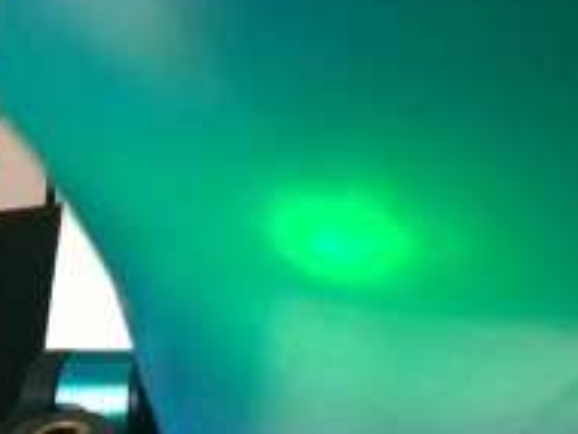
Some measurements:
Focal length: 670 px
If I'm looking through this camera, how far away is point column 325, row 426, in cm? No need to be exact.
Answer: Maybe 5 centimeters.
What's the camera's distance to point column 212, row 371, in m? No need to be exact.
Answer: It's roughly 0.06 meters from the lens.
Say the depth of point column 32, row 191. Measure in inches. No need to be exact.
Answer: Approximately 49 inches.
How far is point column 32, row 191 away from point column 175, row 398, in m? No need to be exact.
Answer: ~1.26 meters
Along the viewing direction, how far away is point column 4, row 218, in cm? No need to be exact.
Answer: 40 centimeters from the camera.
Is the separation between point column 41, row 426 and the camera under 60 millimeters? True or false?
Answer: False.
